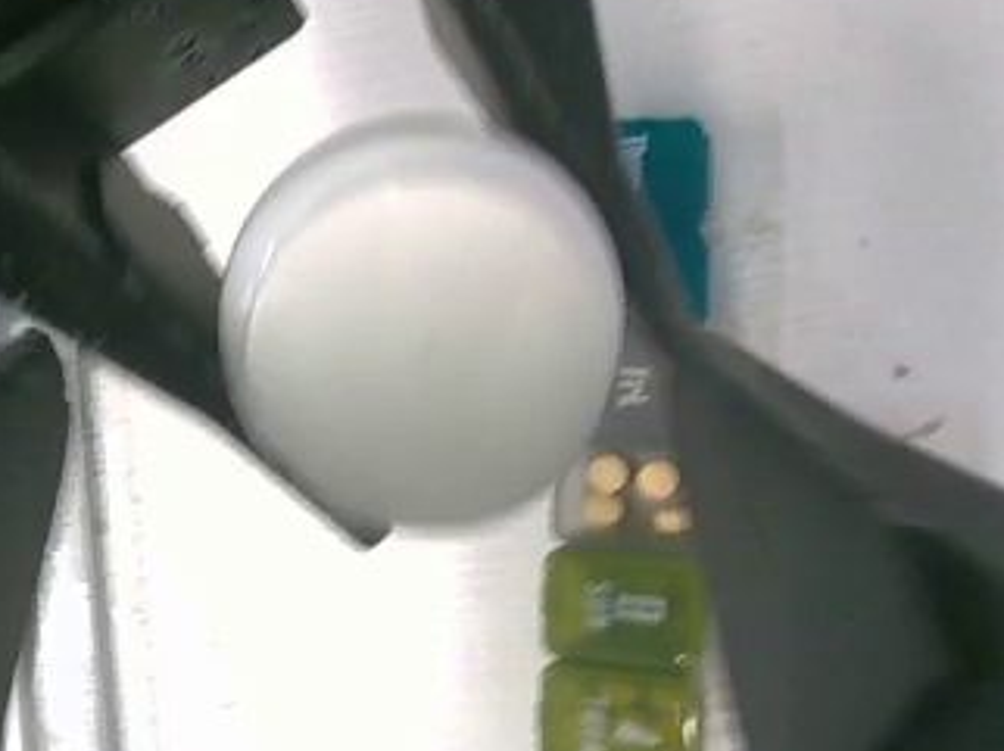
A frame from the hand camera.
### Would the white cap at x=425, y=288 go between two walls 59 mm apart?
yep

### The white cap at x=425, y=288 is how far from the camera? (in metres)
0.127 m

